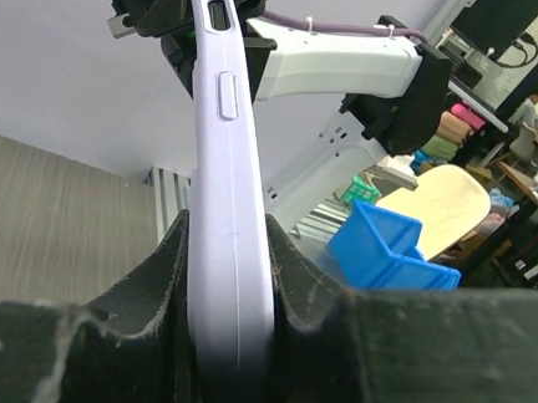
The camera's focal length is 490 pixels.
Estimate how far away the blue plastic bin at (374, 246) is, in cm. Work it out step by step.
Physical span ≈ 24.5 cm
Edge pixels: (334, 236), (459, 279)
Apparent span = √((459 − 334)² + (279 − 236)²) = 132 px
Depth = focal length × physical span / apparent span = 490 × 24.5 / 132 = 90.9 cm
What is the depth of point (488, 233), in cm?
324.0
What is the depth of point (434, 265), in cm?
89.5
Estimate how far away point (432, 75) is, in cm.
47.8
